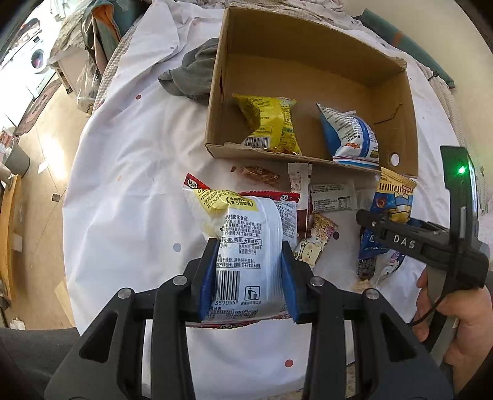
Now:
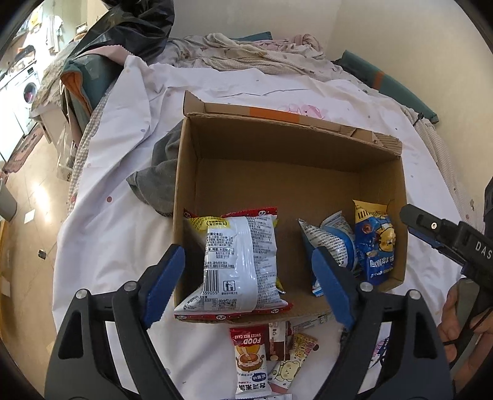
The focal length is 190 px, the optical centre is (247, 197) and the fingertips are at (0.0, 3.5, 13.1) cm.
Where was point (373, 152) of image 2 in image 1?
[383, 61]
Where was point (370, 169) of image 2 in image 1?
[381, 84]
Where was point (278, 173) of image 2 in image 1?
[299, 71]
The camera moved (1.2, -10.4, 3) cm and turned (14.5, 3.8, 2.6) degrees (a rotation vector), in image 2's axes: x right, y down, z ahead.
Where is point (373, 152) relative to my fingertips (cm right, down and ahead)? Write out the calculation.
Match in image 1: (383, 61)
Lens distortion: too large to triangulate
Depth ≈ 20.2 cm
Right of the camera ≈ 16.3 cm
Down from the camera ≈ -5.9 cm
Offset = (right, down, depth) − fingertips = (16.3, -5.9, 20.2) − (0.0, 3.5, 13.1) = (16.3, -9.4, 7.1) cm
Would closing now pinch that exact spot? no
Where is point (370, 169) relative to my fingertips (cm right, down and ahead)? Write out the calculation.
Match in image 1: (381, 84)
Lens distortion: too large to triangulate
Depth ≈ 26.3 cm
Right of the camera ≈ 20.2 cm
Down from the camera ≈ -4.6 cm
Offset = (right, down, depth) − fingertips = (20.2, -4.6, 26.3) − (0.0, 3.5, 13.1) = (20.2, -8.1, 13.2) cm
Would closing now pinch that exact spot? no
